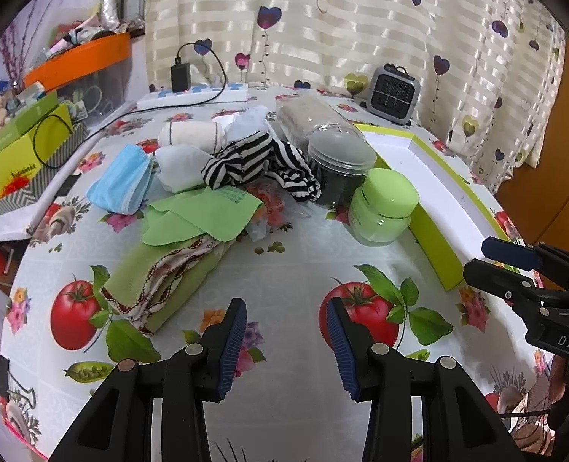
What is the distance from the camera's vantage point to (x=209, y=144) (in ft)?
0.864

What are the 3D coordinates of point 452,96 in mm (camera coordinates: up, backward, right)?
(404, -470, 488)

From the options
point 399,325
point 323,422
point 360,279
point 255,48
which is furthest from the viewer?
point 255,48

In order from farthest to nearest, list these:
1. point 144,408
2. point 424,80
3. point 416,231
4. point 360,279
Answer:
1. point 424,80
2. point 416,231
3. point 360,279
4. point 144,408

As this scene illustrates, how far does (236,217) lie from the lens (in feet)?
0.566

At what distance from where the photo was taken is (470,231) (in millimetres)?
255

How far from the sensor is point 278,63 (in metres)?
0.498

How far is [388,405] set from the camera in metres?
0.048

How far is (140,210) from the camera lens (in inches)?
8.50

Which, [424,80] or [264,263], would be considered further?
[424,80]

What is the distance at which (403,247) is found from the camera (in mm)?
222

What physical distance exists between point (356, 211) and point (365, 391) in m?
0.169

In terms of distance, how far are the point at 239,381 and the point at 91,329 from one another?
12.9 centimetres

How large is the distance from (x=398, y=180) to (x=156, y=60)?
650mm

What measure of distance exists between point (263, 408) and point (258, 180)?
0.624 ft

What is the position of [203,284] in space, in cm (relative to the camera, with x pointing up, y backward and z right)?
(-4.1, -17.2, -6.3)

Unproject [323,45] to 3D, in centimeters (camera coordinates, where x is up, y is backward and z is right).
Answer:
(48.0, -46.0, 9.9)

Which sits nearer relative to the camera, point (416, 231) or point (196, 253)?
point (196, 253)

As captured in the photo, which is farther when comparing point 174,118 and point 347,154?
point 174,118

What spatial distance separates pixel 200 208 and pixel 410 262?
20.0 cm

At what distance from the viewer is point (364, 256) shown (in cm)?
20.8

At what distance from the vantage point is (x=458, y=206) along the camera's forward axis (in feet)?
0.955

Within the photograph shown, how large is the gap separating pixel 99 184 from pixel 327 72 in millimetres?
599
